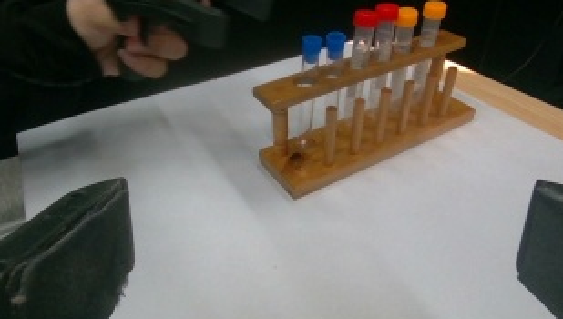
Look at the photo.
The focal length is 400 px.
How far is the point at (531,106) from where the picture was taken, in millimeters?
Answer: 501mm
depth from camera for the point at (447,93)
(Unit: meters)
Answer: 0.409m
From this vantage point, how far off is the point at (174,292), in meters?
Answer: 0.285m
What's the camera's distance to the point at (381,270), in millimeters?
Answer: 292mm
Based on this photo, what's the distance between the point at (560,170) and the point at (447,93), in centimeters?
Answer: 12.8cm
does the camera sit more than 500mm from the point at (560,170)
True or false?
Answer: False
